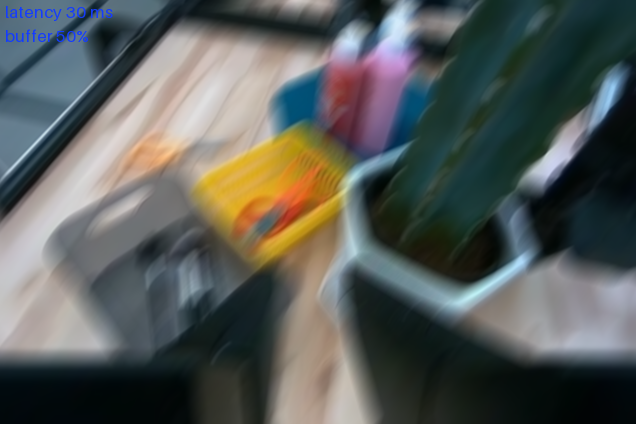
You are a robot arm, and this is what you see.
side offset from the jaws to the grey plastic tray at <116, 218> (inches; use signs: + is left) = 7.2
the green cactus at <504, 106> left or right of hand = right
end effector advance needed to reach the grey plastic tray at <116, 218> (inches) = 10.7
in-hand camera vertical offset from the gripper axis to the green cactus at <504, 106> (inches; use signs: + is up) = 1.7
